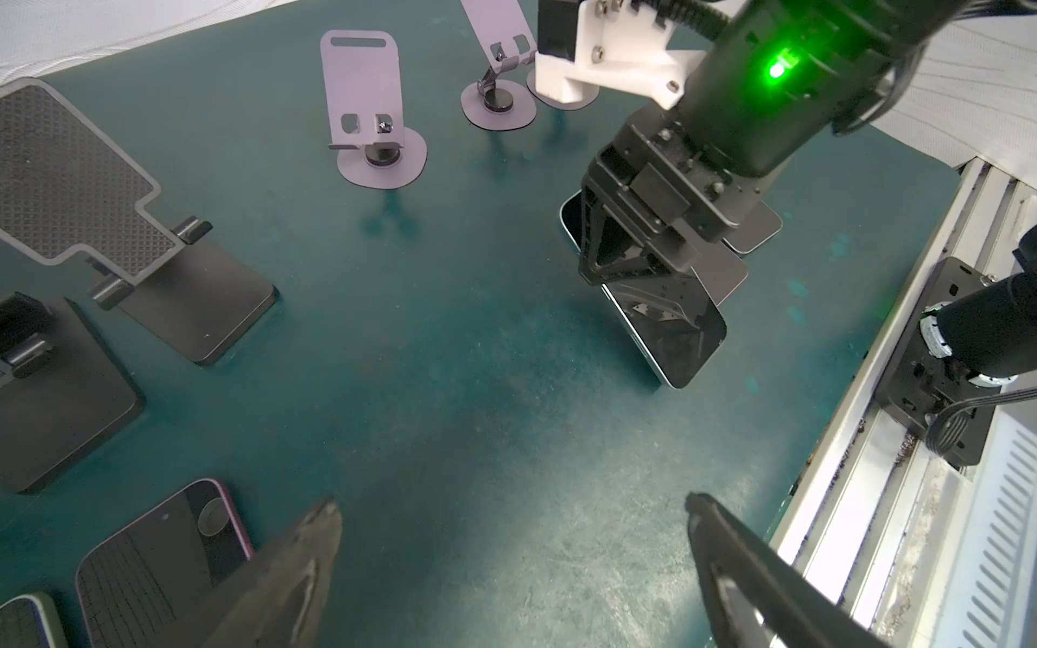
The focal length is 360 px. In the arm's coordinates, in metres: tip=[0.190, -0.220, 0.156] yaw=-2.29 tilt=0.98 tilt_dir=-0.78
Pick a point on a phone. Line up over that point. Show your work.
Phone: at (153, 570)
Going straight down, the gripper lands at: (485, 527)
Offset right in the picture ≈ -0.180 m
Offset up in the picture ≈ -0.018 m
Picture right, in the arm's axes = (cos(yaw), sin(yaw)) = (cos(-2.29), sin(-2.29)) = (-0.659, -0.752)
Picture up, in the arm's axes = (-sin(yaw), cos(yaw)) = (0.752, -0.659)
Move = offset right · picture right + offset up · picture up = -0.180 · (-0.659, -0.752) + (-0.018) · (0.752, -0.659) = (0.105, 0.147) m
Target = tip + move = (0.190, -0.220) + (0.105, 0.147) = (0.295, -0.073) m
Length of the move = √(0.105² + 0.147²) = 0.181 m
Lined up before the move (within 0.02 m)? 0.181 ≥ 0.02, so no
